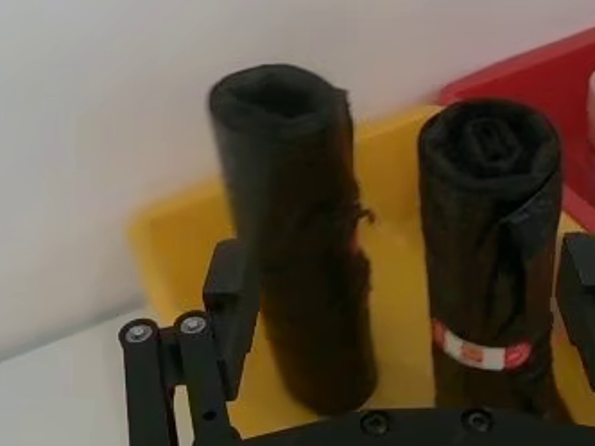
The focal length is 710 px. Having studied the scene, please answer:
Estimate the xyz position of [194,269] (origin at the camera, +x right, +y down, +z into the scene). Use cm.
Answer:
(-5.0, 2.3, 36.2)

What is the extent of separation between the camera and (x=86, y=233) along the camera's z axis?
0.35 metres

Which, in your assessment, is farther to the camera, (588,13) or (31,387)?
(588,13)

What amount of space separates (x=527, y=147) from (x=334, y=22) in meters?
0.18

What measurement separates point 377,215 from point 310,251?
15.5 centimetres

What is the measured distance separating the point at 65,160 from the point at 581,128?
1.010 feet

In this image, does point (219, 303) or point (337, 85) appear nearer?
point (219, 303)

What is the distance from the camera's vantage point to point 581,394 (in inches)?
11.09

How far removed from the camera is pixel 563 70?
0.42 meters

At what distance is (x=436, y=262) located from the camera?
0.22 meters

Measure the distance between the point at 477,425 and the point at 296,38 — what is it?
26.4 centimetres

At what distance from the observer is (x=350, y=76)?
1.221 feet

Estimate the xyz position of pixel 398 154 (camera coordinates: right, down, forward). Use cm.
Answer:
(5.7, -3.9, 39.5)

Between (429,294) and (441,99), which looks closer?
(429,294)

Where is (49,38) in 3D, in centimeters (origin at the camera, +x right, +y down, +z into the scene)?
(-10.2, -7.6, 30.2)

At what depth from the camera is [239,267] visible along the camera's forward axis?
0.17 metres

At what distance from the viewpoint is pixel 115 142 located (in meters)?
0.34

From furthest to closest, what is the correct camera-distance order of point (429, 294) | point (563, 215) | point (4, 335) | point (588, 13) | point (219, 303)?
point (588, 13) > point (4, 335) > point (563, 215) > point (429, 294) > point (219, 303)

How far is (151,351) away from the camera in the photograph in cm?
15.0

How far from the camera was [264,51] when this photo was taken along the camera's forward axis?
345 mm

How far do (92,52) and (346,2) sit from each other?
12.4cm

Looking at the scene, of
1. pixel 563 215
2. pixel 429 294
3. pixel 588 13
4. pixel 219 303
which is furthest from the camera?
pixel 588 13

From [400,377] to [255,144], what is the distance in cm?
15.7
